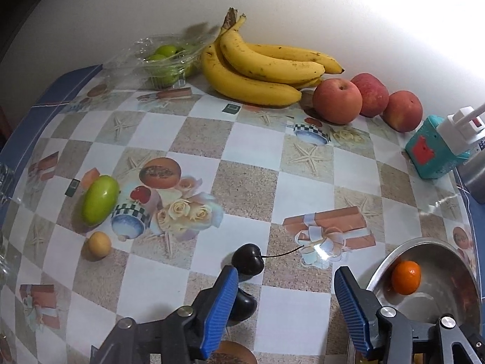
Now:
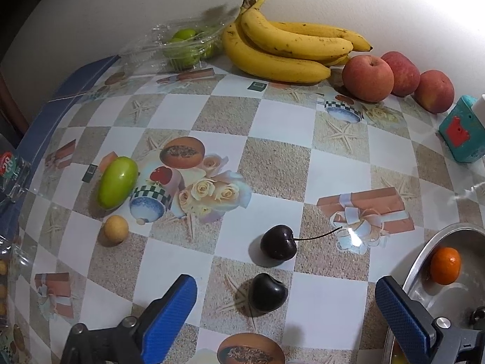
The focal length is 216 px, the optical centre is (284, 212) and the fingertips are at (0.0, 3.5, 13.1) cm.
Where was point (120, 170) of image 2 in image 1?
[103, 189]
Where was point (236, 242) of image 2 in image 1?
[209, 258]
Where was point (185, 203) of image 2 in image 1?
[163, 222]
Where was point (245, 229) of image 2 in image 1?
[217, 247]
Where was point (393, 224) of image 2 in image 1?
[354, 241]
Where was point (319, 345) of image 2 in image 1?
[288, 351]
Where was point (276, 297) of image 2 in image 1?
[246, 308]
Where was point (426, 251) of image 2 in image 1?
[385, 264]
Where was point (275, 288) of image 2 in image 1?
[246, 300]
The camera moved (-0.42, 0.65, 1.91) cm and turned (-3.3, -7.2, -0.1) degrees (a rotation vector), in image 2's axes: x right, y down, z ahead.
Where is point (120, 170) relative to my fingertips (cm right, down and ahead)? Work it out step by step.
Match in image 1: (103, 189)
Lens distortion: too large to triangulate
Depth ≈ 15.2 cm
Right of the camera ≈ -14.9 cm
Down from the camera ≈ -3.9 cm
Offset = (right, down, depth) - fingertips = (-14.9, -3.9, 15.2) - (0.0, 3.5, 13.1) = (-14.9, -7.4, 2.1) cm
Between the fingers? no
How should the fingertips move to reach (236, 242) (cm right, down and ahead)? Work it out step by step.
Match in image 1: (209, 258)
Lens distortion: small
Corrected for the turn = (209, 258) rotated by (3.3, 7.2, 0.1) degrees = (239, 244)
Shift in x = 239 - 236 = 3 px, too small to triangulate
Depth ≈ 17.3 cm
Right of the camera = (x - centre x) · depth / focal length = (236 - 284) · 17.3 / 216 = -3.8 cm
Down from the camera = (y - centre y) · depth / focal length = (242 - 212) · 17.3 / 216 = 2.4 cm
Offset = (right, down, depth) - fingertips = (-3.8, 2.4, 17.3) - (0.0, 3.5, 13.1) = (-3.8, -1.1, 4.2) cm
Between the fingers? no
